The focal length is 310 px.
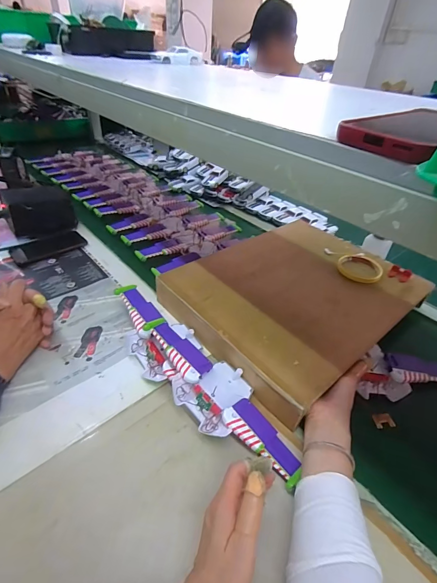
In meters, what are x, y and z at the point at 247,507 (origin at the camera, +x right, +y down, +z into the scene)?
(0.028, 0.207, 0.296)

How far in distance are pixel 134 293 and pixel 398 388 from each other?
0.48 meters

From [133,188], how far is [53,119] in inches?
35.45

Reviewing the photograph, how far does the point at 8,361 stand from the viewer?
459 millimetres

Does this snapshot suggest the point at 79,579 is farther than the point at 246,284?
No

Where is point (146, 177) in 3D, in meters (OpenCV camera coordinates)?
(-0.258, -0.411, 1.115)

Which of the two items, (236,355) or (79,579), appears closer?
(79,579)

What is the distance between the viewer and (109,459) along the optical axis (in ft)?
1.29

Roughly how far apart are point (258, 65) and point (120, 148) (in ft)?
2.34

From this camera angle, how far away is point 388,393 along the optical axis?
19.39 inches

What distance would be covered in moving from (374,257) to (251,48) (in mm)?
1159

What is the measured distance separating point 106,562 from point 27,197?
748mm

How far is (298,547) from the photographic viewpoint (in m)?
0.30

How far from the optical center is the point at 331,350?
479mm

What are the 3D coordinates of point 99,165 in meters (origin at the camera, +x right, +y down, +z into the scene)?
(-0.450, -0.478, 1.173)

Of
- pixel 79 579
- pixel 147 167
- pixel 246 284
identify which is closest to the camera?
pixel 79 579

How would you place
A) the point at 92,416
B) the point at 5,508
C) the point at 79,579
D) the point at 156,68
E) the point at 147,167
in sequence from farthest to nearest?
1. the point at 147,167
2. the point at 156,68
3. the point at 92,416
4. the point at 5,508
5. the point at 79,579

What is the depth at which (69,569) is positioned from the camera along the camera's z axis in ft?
1.03

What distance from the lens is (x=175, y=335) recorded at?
483mm

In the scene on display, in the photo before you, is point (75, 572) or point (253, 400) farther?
point (253, 400)

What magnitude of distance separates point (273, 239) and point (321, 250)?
0.370 ft

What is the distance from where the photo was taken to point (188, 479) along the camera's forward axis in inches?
14.89

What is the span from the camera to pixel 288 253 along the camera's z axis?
0.68 metres
